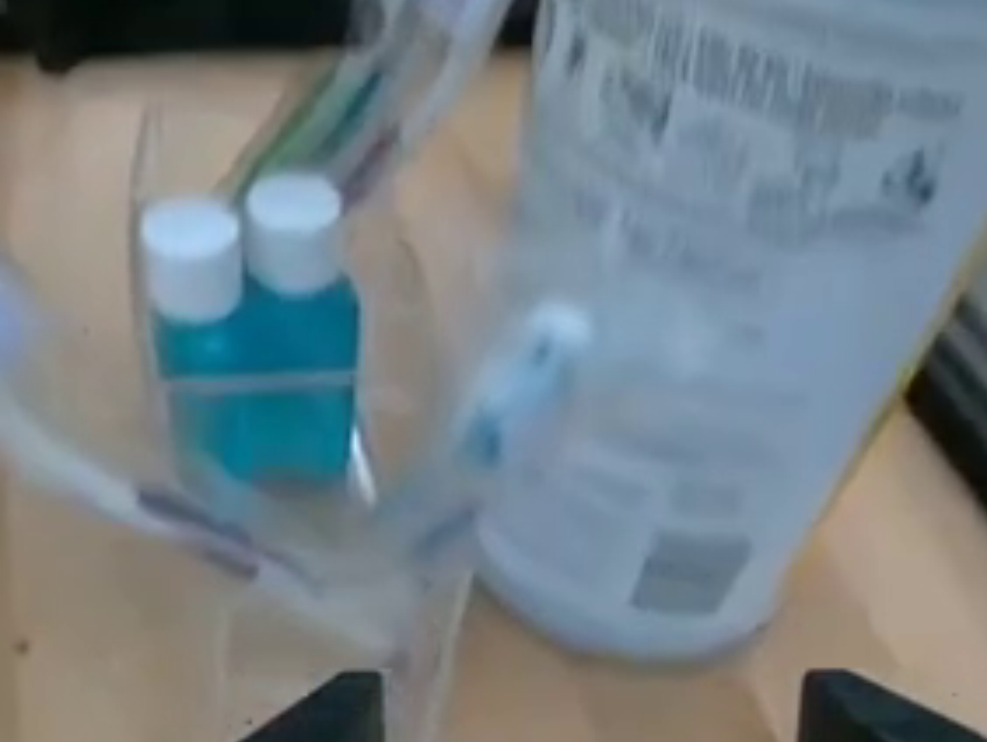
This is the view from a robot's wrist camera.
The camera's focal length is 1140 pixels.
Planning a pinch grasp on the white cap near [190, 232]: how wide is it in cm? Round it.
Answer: 2
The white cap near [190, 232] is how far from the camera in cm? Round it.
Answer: 26
